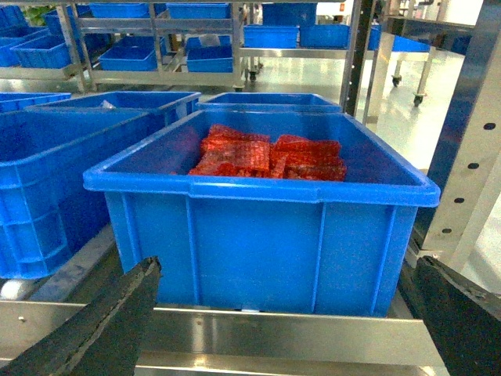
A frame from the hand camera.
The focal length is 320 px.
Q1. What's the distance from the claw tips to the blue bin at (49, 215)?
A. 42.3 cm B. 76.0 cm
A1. A

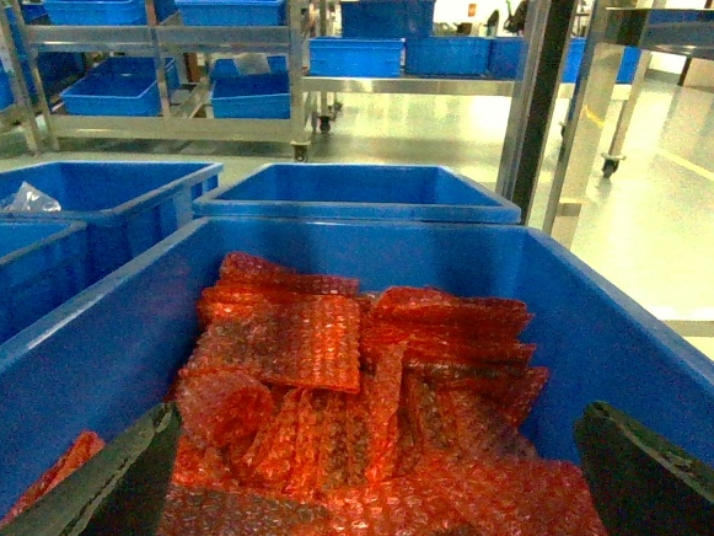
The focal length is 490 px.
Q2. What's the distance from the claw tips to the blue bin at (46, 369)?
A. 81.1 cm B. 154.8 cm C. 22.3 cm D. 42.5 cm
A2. C

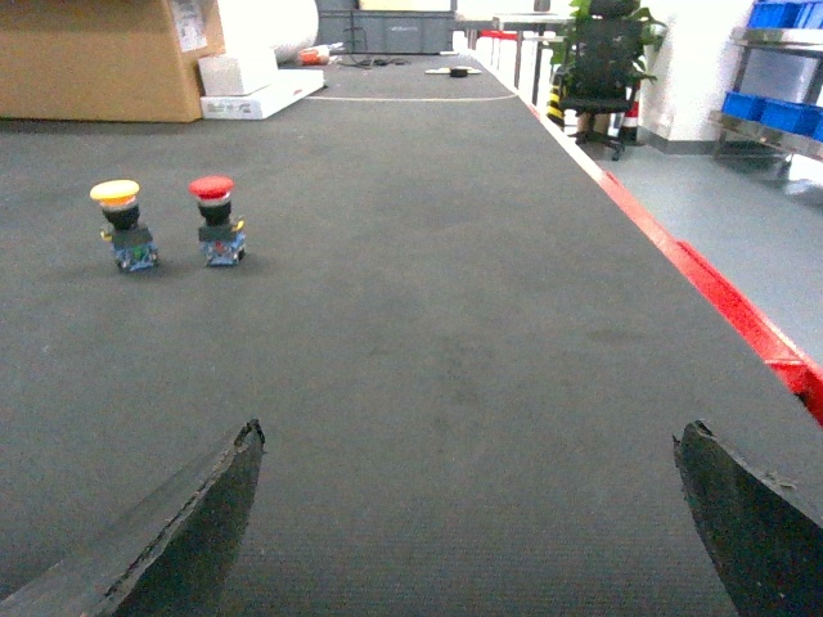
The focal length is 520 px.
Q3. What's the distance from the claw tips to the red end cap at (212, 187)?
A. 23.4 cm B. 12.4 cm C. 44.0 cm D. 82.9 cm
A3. C

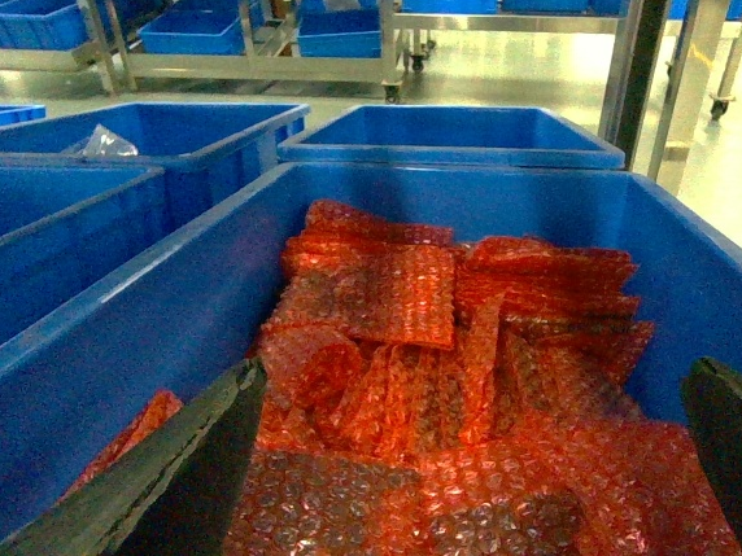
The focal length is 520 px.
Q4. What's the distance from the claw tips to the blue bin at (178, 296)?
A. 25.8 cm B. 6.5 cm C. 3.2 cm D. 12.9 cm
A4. A

